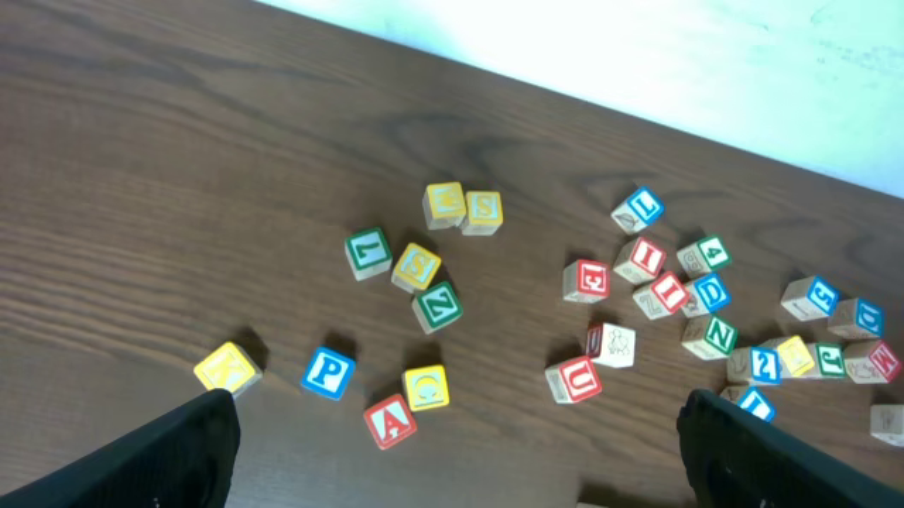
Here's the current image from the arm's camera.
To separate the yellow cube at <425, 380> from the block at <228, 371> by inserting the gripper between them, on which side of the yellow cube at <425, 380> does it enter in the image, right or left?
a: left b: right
a
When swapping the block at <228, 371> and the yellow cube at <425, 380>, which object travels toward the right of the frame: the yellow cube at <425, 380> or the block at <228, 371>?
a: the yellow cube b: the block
b
